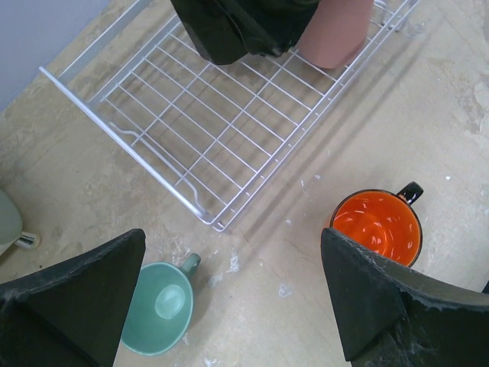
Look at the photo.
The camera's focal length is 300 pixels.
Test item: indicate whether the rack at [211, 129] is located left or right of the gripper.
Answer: left
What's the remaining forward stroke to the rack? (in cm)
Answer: 26.9
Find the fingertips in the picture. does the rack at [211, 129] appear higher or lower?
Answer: higher
